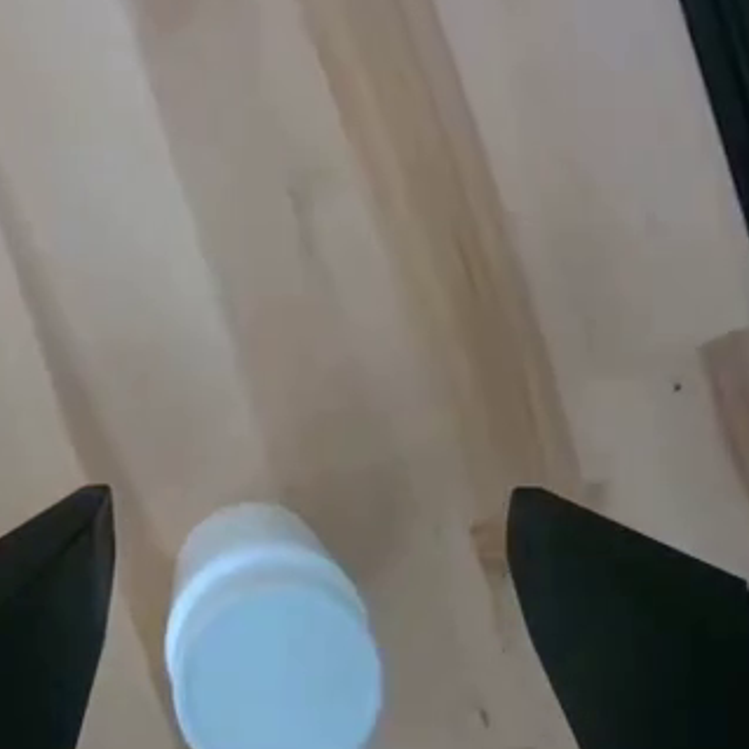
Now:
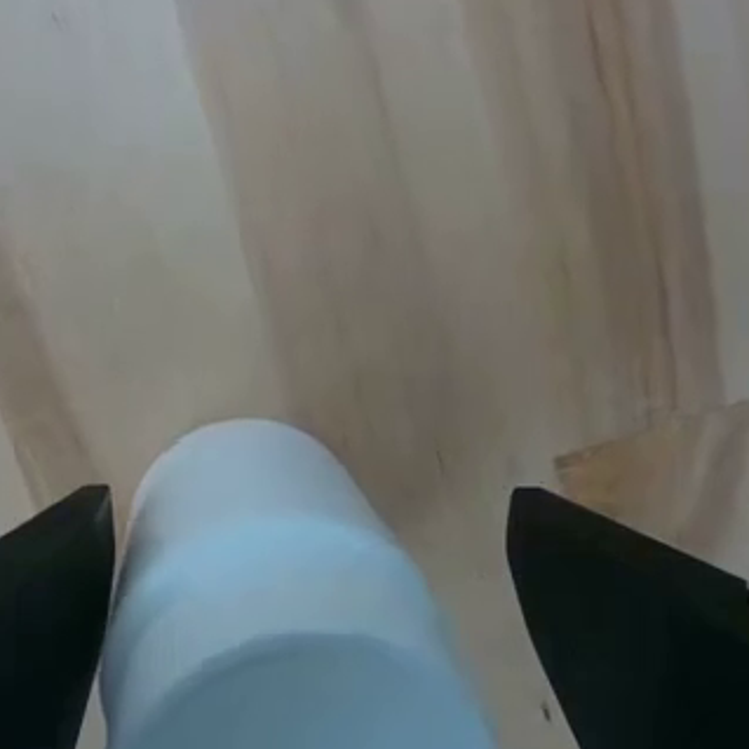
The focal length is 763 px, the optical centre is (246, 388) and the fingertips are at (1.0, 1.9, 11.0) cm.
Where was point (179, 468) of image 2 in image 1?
[204, 530]
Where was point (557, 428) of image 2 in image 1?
[465, 508]
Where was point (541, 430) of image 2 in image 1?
[454, 510]
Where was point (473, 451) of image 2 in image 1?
[409, 526]
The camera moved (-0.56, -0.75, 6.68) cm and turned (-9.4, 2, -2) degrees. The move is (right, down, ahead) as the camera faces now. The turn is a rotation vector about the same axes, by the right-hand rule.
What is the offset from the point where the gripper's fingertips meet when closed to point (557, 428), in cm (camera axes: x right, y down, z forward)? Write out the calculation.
Match in image 1: (465, 508)
Lens distortion: small
Corrected for the turn = (465, 508) rotated by (9.4, -2, 2) degrees = (432, 388)
Shift in x = 432 − 557 = -125 px
Pixels from centre = 432 − 246 = 186 px
Depth = (focal length × move right − pixels from centre × move ahead) ÷ shift = (763 × (-0.56) − 186 × 6.68) ÷ (-125) = (-427.28 − 1242.48) ÷ (-125) = -1669.76 ÷ (-125) = 13.4 cm
Right of the camera = (x − centre x) × depth ÷ focal length = (557 − 246) × 13.4 ÷ 763 = 5.5 cm
Down from the camera = (y − centre y) × depth ÷ focal length = (428 − 388) × 13.4 ÷ 763 = 0.7 cm
From the fingertips = (right, down, depth) − fingertips = (5.5, 0.7, 13.4) − (1.0, 1.9, 11.0) = (4.5, -1.2, 2.4) cm
Between the fingers? no
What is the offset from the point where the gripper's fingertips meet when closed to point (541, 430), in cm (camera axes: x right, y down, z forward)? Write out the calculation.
Match in image 1: (454, 510)
Lens distortion: small
Corrected for the turn = (454, 510) rotated by (9.4, -2, 2) degrees = (421, 390)
Shift in x = 421 − 541 = -120 px
Pixels from centre = 421 − 246 = 175 px
Depth = (focal length × move right − pixels from centre × move ahead) ÷ shift = (763 × (-0.56) − 175 × 6.68) ÷ (-120) = (-427.28 − 1169) ÷ (-120) = -1596.28 ÷ (-120) = 13.3 cm
Right of the camera = (x − centre x) × depth ÷ focal length = (541 − 246) × 13.3 ÷ 763 = 5.1 cm
Down from the camera = (y − centre y) × depth ÷ focal length = (430 − 388) × 13.3 ÷ 763 = 0.7 cm
From the fingertips = (right, down, depth) − fingertips = (5.1, 0.7, 13.3) − (1.0, 1.9, 11.0) = (4.1, -1.2, 2.3) cm
Between the fingers? no
